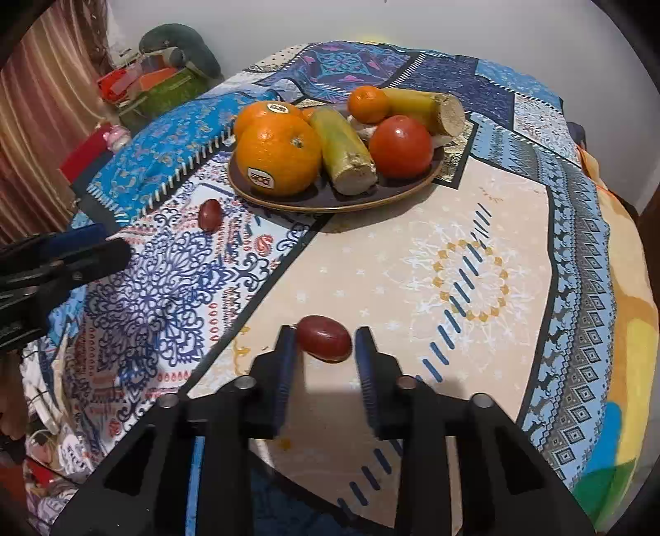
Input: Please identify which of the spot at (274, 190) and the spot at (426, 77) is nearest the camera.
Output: spot at (274, 190)
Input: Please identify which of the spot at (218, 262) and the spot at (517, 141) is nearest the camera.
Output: spot at (218, 262)
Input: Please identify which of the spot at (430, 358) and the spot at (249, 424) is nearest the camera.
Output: spot at (249, 424)
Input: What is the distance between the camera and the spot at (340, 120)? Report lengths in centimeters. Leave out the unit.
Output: 18.4
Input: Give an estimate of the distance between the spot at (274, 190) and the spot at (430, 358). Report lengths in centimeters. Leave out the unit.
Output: 13.9
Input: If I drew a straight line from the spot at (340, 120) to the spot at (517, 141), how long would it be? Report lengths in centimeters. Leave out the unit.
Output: 24.6
